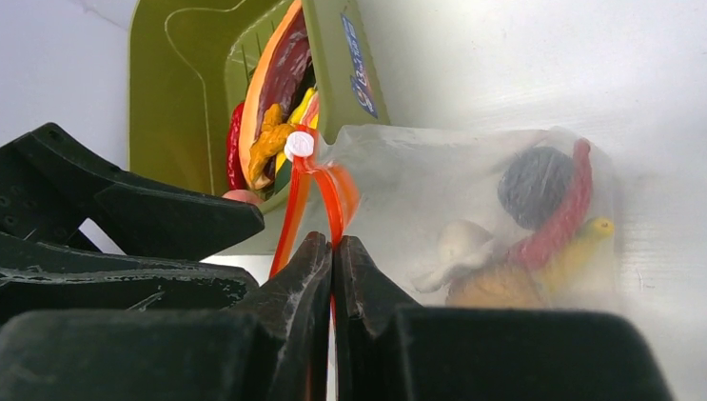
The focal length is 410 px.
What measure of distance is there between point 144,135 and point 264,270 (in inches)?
8.68

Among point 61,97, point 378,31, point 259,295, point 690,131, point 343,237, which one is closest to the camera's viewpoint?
point 259,295

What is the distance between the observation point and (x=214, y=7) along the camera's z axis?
567 millimetres

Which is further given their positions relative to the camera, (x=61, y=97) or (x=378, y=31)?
(x=61, y=97)

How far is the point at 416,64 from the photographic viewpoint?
0.46 meters

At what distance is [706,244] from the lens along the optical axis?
0.30m

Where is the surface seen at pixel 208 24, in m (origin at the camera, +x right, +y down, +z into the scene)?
(-0.210, -0.256, 0.581)

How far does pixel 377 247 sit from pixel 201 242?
150mm

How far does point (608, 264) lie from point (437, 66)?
25.3cm

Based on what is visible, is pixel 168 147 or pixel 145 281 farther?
pixel 168 147

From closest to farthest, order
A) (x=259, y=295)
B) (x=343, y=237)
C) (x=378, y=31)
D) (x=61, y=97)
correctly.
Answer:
(x=259, y=295), (x=343, y=237), (x=378, y=31), (x=61, y=97)

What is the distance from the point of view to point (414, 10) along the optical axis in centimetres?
47.4

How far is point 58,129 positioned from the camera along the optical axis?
0.20 m

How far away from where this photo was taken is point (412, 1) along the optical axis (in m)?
0.48

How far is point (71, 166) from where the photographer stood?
19.4cm

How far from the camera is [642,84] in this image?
33.5 centimetres

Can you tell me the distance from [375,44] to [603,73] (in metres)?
0.25

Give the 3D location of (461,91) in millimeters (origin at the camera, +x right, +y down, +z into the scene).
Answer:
(111, -112, 422)

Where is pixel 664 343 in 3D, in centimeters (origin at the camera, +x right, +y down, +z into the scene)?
(22.2, 10.2, 29.9)

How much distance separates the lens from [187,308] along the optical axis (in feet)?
0.54

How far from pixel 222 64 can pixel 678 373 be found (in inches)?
24.81

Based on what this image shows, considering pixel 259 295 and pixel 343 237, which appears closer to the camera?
pixel 259 295

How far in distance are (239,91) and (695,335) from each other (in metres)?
0.57
